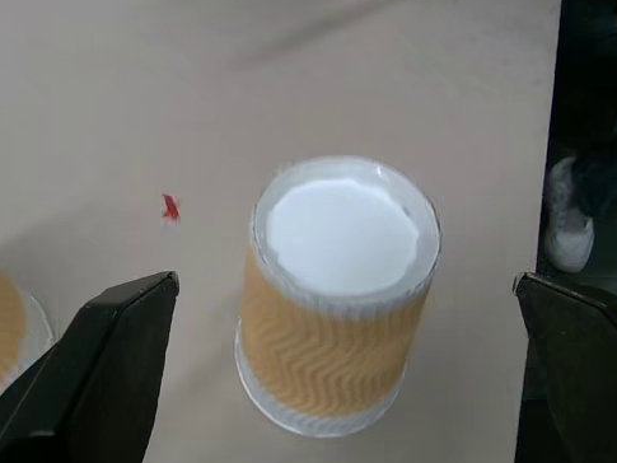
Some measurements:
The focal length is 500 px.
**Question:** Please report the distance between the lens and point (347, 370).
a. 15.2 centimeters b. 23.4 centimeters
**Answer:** a.

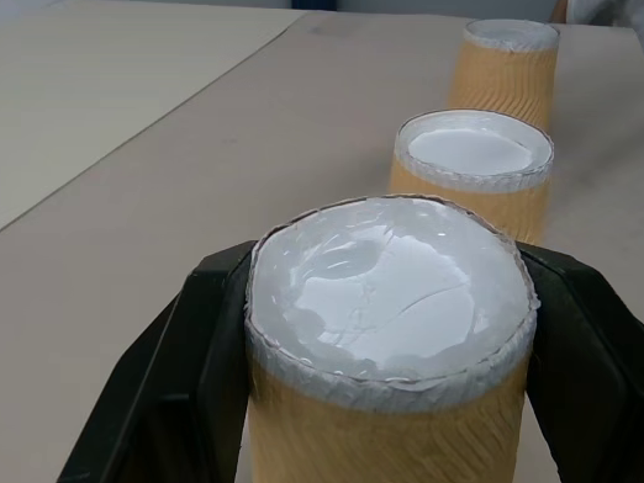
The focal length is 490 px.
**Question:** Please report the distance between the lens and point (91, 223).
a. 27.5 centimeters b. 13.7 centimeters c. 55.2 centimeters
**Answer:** a.

